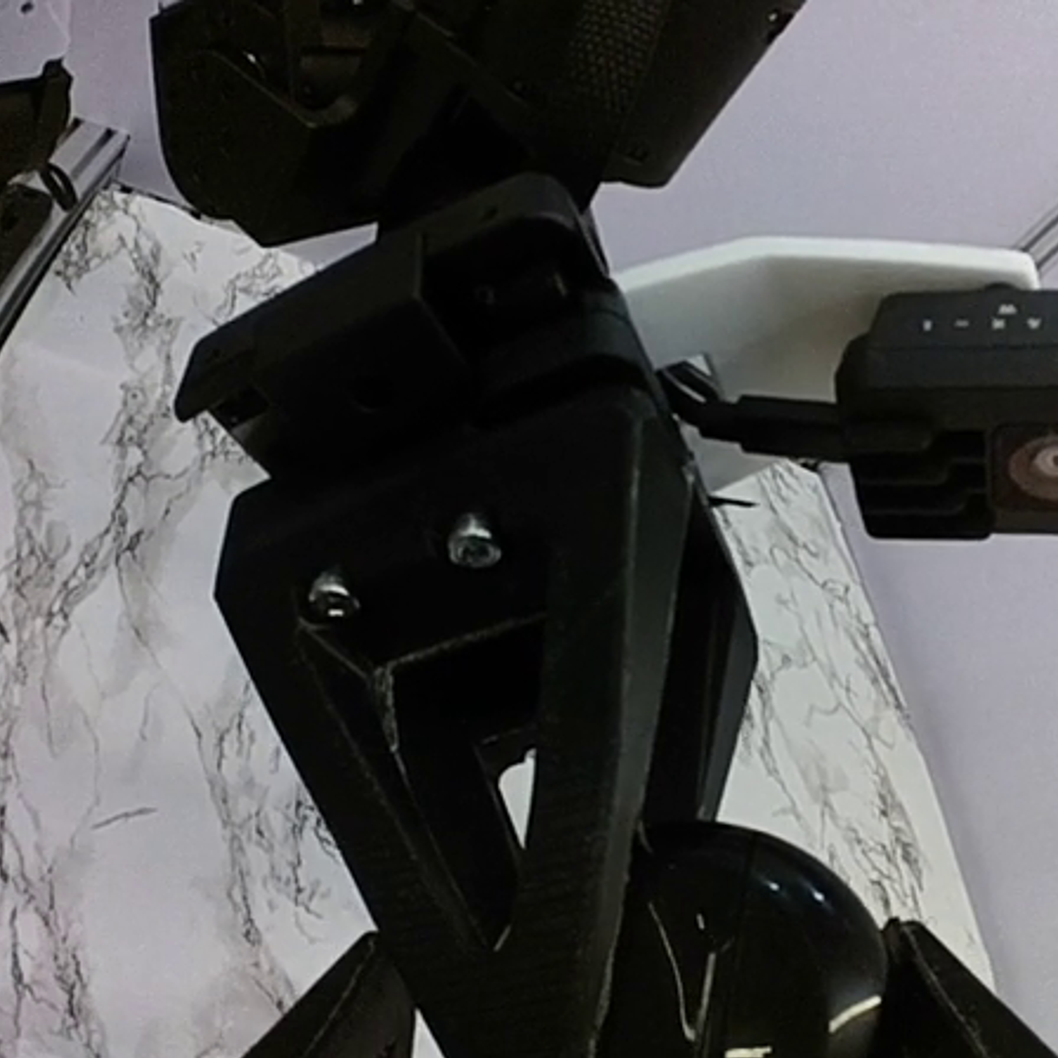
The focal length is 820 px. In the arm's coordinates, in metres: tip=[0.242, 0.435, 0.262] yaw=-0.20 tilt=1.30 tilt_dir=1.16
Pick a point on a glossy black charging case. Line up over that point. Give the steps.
Glossy black charging case: pixel (763, 969)
Spot straight below the gripper: (645, 973)
Error right in the picture ≈ 0.001 m
Error up in the picture ≈ -0.004 m
Picture right, in the arm's axes = (cos(yaw), sin(yaw)) = (cos(-0.20), sin(-0.20)) = (0.980, -0.199)
Picture up, in the arm's axes = (-sin(yaw), cos(yaw)) = (0.199, 0.980)
Move = error right × picture right + error up × picture up = 0.001 × (0.980, -0.199) + (-0.004) × (0.199, 0.980) = (0.000, -0.004) m
Goal = tip + move = (0.242, 0.435) + (0.000, -0.004) = (0.242, 0.431) m
Distance to move = √(0.000² + (-0.004)²) = 0.004 m
Lined up to begin with (within 0.02 m)? 0.004 < 0.02, so yes
